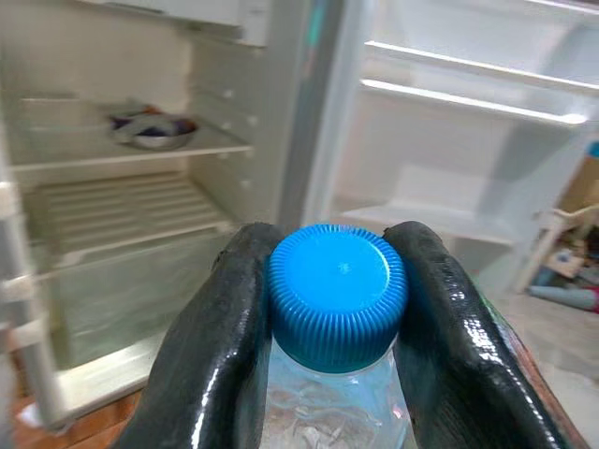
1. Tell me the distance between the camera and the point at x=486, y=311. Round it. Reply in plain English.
It's about 0.06m away.
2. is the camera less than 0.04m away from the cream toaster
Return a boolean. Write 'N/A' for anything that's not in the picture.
N/A
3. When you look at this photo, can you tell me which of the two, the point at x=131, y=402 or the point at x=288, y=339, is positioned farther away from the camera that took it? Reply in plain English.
The point at x=131, y=402 is further.
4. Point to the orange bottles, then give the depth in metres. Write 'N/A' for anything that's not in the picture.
N/A
